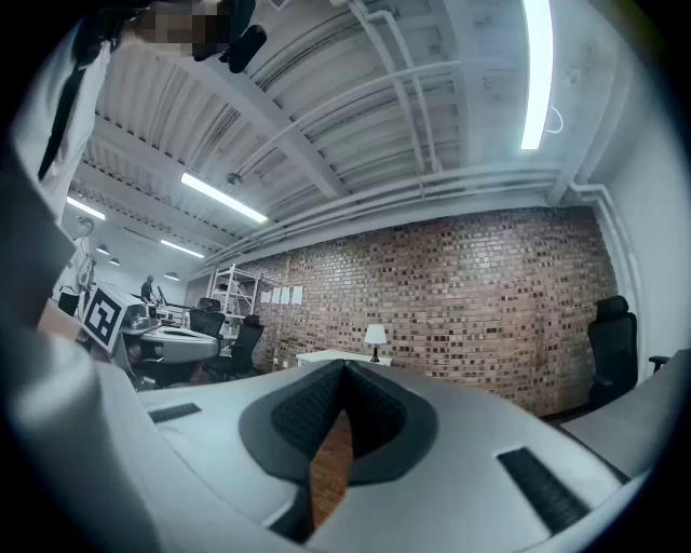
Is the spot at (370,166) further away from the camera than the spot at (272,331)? No.
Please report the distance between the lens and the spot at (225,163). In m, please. 1.62 m.
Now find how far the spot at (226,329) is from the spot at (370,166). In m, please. 3.59 m.
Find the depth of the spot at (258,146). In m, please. 1.46 m.
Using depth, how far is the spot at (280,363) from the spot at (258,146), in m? 2.98 m.
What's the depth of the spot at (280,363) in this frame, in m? 2.28 m.
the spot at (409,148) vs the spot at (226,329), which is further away The spot at (226,329).
